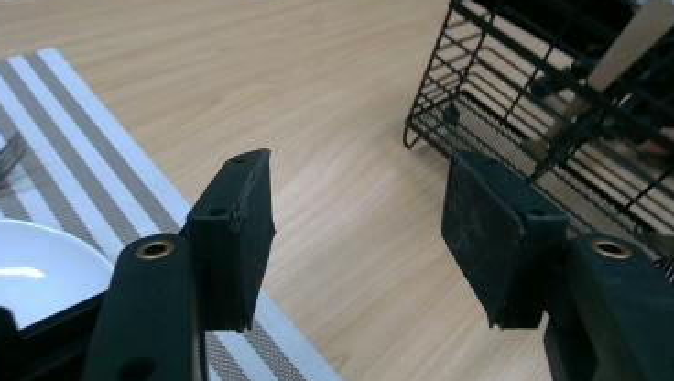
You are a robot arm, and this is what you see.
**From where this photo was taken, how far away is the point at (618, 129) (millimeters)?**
344

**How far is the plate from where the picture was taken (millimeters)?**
218

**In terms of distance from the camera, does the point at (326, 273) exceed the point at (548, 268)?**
Yes

